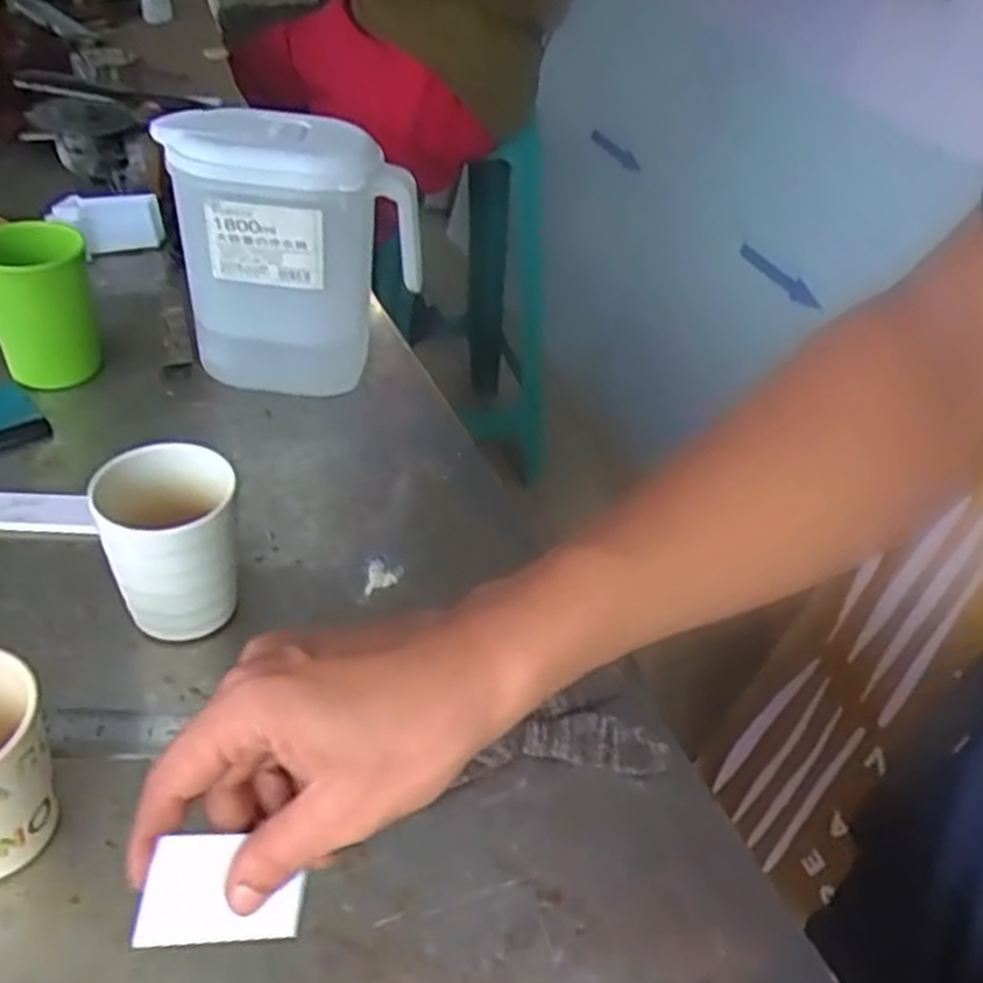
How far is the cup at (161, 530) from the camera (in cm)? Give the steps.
Edge pixels: (161, 443), (163, 642)
Real span ≈ 10.9 cm
Apparent span = √((163 − 161)² + (642 − 443)²) = 199 px
Focal length ≈ 940 px
Depth = focal length × real span ÷ apparent span = 940 × 10.9 ÷ 199 = 51.5 cm
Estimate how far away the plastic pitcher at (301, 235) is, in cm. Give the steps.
Edge pixels: (285, 111), (285, 393)
Real span ≈ 21.4 cm
Apparent span = 393 − 111 = 282 px
Depth = focal length × real span ÷ apparent span = 940 × 21.4 ÷ 282 = 71.3 cm
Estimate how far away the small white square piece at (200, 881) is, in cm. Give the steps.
Edge pixels: (142, 891), (305, 891)
Real span ≈ 5.8 cm
Apparent span = 305 − 142 = 163 px
Depth = focal length × real span ÷ apparent span = 940 × 5.8 ÷ 163 = 33.4 cm
